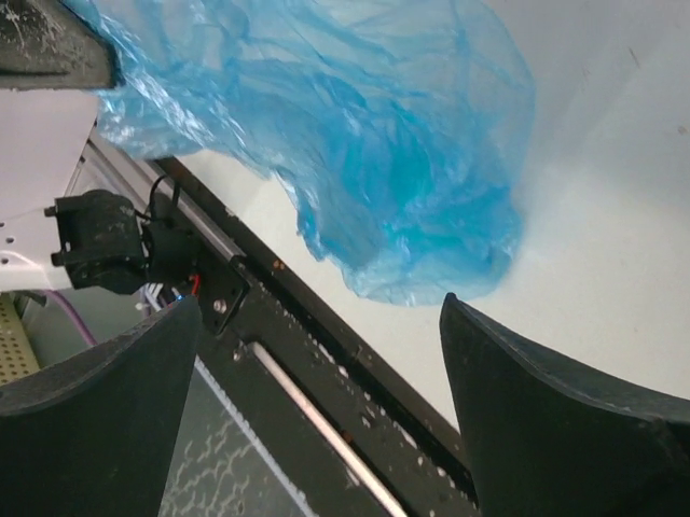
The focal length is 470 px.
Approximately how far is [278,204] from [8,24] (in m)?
0.332

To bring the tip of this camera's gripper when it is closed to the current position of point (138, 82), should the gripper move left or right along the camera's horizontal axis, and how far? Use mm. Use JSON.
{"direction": "left", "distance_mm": 57}

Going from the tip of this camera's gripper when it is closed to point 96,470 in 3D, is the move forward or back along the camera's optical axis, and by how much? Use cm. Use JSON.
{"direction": "back", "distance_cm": 7.0}

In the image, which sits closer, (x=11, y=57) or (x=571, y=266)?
(x=11, y=57)

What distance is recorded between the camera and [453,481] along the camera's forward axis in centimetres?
34.6

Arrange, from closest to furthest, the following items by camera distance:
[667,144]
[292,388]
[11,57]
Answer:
[11,57], [667,144], [292,388]

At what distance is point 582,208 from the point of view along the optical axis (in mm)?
317

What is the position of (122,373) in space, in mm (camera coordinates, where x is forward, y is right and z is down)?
(90, -44, 23)

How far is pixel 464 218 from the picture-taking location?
1.008 feet

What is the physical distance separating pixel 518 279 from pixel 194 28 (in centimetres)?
27.0

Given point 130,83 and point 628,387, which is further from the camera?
point 130,83

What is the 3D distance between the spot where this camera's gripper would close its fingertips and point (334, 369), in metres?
0.273

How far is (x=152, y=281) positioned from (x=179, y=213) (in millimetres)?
95

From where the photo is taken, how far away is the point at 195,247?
506mm

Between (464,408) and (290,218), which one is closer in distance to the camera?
(464,408)

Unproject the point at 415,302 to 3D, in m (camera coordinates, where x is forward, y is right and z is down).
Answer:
(0.356, 0.053, 0.033)

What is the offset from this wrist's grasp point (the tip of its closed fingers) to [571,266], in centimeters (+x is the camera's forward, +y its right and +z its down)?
(16.9, 16.1, -1.2)

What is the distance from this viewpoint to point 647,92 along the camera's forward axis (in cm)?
30.3

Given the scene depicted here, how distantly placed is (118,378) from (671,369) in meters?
0.312

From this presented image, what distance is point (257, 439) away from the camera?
448 mm

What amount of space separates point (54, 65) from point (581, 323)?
0.318 m

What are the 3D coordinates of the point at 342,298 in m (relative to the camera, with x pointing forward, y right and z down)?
(0.414, -0.003, 0.036)

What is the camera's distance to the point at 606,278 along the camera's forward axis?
1.006 feet

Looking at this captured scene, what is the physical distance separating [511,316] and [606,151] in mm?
126

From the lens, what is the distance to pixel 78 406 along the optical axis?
0.073 meters

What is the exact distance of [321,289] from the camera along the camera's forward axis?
1.400 feet

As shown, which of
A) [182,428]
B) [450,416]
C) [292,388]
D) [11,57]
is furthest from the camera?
[182,428]
